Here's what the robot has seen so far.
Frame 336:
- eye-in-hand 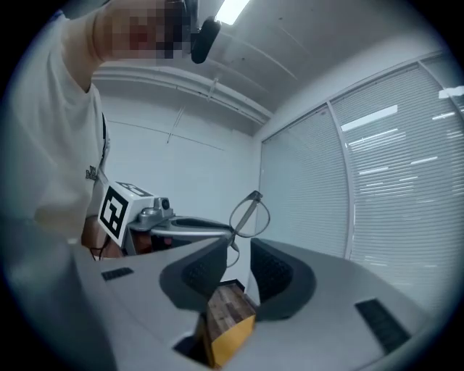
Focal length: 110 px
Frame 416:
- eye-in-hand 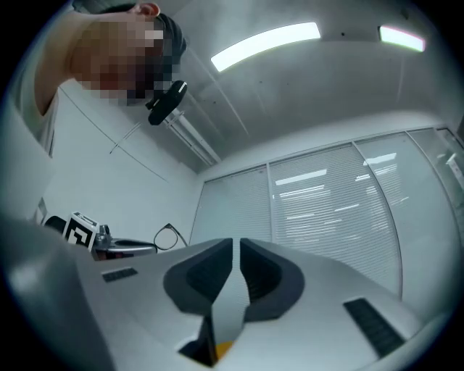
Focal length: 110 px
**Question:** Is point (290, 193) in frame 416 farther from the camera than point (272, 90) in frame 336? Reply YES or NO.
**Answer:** NO

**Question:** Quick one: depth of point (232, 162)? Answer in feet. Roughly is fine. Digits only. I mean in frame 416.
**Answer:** 6

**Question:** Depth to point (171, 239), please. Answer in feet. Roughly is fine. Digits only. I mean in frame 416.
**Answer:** 4

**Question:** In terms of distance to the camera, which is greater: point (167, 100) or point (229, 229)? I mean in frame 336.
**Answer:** point (167, 100)

